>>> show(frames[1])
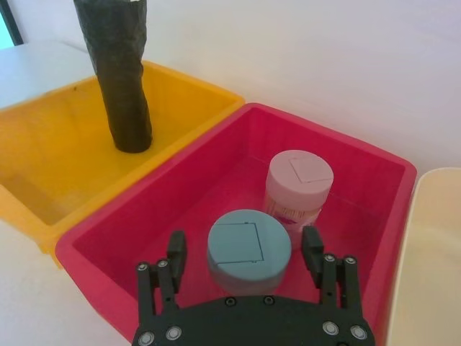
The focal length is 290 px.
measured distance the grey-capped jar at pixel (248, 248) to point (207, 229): 111 mm
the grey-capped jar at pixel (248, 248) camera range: 166 mm
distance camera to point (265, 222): 181 mm
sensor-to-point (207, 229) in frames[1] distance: 271 mm
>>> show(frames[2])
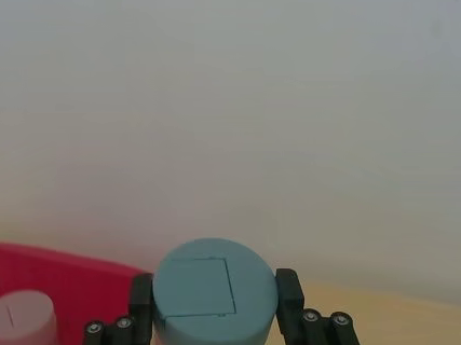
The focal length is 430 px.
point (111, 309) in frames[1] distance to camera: 150 mm
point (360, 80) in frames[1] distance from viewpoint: 320 mm
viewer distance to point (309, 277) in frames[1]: 244 mm
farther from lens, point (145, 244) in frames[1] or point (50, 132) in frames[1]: Point (50, 132) in frames[1]
